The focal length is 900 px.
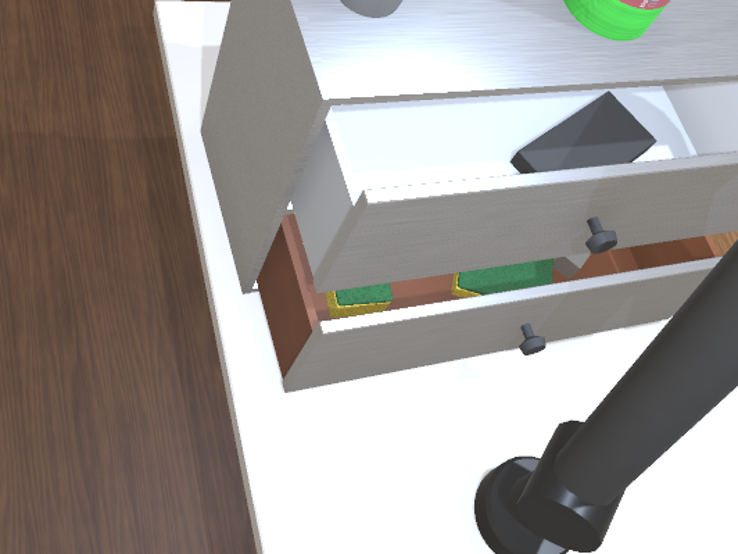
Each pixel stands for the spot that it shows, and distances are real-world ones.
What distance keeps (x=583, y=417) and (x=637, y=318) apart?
13.4 centimetres

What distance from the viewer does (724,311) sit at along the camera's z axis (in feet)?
1.742

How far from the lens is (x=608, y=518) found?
77.7 cm

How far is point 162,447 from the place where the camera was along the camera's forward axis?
1471 mm

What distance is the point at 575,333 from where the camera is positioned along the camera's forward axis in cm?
100.5

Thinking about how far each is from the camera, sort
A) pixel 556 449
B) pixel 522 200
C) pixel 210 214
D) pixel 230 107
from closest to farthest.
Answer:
pixel 522 200 → pixel 556 449 → pixel 230 107 → pixel 210 214

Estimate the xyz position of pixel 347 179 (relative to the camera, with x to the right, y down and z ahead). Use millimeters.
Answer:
(-16, -73, 675)

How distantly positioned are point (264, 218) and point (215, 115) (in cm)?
17.2

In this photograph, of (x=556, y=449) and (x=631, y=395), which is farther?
(x=556, y=449)

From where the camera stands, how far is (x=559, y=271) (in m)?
1.051

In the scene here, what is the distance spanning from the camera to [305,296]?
0.802 meters

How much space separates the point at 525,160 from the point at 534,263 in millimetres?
177

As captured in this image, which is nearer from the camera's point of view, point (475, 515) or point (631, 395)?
point (631, 395)

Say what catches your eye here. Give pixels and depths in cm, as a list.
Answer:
- box [587, 139]: 90.9 cm

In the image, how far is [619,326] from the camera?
1036 mm

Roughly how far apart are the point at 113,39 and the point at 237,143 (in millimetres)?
1073

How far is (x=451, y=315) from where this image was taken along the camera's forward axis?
0.816 m

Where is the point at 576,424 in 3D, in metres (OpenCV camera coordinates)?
(0.188, 0.133, 0.816)
